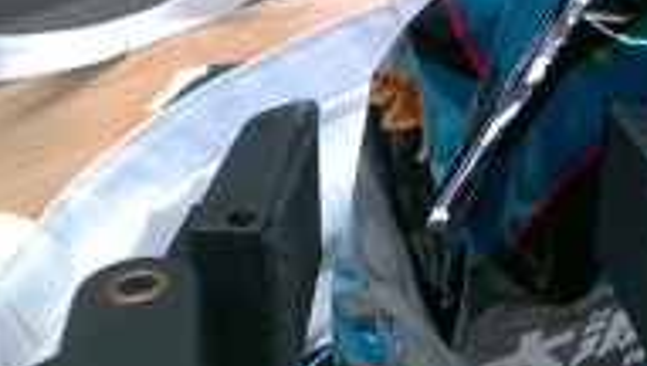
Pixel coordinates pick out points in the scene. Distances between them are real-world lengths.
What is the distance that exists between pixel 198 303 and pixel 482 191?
0.056 m

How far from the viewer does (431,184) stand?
0.413 feet

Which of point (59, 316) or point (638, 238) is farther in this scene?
point (59, 316)

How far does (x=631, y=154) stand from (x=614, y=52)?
25 mm

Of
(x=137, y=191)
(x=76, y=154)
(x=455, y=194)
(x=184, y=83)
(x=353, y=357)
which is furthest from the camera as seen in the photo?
(x=76, y=154)

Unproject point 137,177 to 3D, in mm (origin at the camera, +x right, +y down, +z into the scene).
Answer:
(-64, -2, 261)

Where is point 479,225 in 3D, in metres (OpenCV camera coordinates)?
(0.025, 0.007, 0.118)

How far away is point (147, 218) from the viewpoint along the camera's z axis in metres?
0.258

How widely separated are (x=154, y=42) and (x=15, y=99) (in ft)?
0.255

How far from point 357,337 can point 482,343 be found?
7.6cm

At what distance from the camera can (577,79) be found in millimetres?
100

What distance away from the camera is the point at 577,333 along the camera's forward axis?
14.6cm

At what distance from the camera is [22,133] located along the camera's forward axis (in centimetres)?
37.5

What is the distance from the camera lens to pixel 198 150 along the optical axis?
0.902ft

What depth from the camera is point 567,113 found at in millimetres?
98

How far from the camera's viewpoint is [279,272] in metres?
0.079

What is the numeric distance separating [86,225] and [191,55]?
0.184m

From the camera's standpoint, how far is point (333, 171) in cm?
27.8

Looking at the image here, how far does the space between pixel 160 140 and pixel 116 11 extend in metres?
1.341

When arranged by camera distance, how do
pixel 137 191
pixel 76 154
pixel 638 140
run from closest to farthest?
pixel 638 140 → pixel 137 191 → pixel 76 154

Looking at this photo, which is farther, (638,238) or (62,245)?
(62,245)

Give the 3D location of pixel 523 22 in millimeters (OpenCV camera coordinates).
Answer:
(27, -22, 96)

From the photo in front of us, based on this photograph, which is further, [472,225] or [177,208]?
[177,208]
